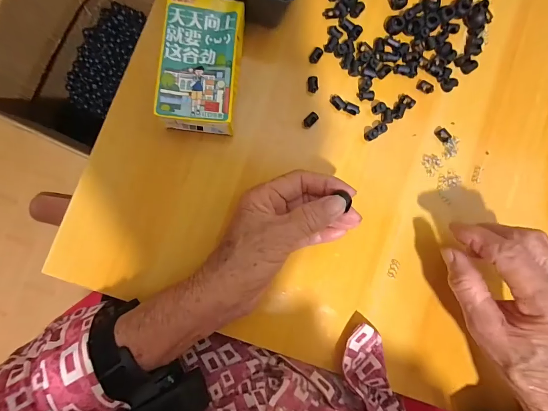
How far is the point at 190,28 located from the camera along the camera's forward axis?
9.80 inches

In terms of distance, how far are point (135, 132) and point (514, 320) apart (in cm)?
33.2

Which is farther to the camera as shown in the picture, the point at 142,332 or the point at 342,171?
the point at 342,171

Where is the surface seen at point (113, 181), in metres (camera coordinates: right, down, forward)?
(-0.147, -0.022, 0.279)

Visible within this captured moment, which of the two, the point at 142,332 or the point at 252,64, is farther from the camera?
the point at 252,64

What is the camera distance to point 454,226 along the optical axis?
0.860ft

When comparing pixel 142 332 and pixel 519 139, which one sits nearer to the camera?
pixel 142 332

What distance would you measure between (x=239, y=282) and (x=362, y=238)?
14.5 centimetres

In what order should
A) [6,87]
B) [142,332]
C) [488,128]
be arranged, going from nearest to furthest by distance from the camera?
[142,332]
[488,128]
[6,87]

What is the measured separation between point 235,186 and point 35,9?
1.954 ft

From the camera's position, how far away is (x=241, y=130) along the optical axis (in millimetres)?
292

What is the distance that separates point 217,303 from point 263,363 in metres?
0.106

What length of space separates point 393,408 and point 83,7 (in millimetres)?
921

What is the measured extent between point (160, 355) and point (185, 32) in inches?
9.95

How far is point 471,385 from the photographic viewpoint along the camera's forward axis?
0.317 m

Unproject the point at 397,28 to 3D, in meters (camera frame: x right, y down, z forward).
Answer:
(0.123, -0.176, 0.302)

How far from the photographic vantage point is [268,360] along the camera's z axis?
11.36 inches

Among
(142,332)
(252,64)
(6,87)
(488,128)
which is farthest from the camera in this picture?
(6,87)

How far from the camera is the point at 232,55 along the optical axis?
0.248 metres

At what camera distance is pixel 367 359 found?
29.7cm

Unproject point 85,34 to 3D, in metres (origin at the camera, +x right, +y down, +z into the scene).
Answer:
(-0.446, -0.404, 0.703)

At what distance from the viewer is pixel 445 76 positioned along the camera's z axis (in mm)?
308

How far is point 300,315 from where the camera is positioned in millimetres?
302
